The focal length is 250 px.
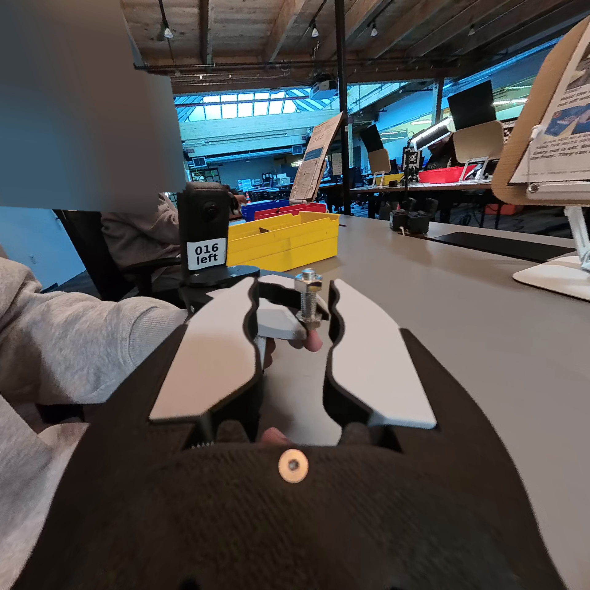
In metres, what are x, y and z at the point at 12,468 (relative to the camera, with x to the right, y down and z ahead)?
(-0.207, 0.127, 0.181)

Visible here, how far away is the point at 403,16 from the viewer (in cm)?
460.9

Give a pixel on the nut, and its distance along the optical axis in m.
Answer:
(308, 283), 0.145 m

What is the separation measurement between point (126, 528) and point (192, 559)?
0.042 ft

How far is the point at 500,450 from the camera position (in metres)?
0.06

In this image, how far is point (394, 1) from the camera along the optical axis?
165.50 inches

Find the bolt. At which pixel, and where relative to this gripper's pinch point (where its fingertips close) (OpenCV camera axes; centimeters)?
(308, 303), offset (0.9, 1.2, 0.8)

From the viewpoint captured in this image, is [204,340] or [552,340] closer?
[204,340]

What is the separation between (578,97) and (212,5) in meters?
4.94

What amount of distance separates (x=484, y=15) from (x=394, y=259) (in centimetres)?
707.2

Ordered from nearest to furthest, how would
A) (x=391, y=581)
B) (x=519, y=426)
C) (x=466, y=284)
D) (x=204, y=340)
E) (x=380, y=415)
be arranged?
(x=391, y=581), (x=380, y=415), (x=204, y=340), (x=519, y=426), (x=466, y=284)

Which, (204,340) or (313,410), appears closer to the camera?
(204,340)

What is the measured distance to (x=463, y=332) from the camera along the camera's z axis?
30.2 cm

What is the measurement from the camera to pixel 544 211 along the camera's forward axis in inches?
125.41

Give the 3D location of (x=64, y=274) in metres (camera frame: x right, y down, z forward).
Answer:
(-3.461, -0.311, 3.709)

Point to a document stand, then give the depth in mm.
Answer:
(542, 143), 334 mm

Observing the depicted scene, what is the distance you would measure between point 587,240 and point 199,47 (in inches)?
255.42

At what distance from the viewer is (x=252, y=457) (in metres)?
0.05

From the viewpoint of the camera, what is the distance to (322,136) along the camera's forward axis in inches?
52.06

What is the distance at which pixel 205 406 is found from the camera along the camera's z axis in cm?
6.5
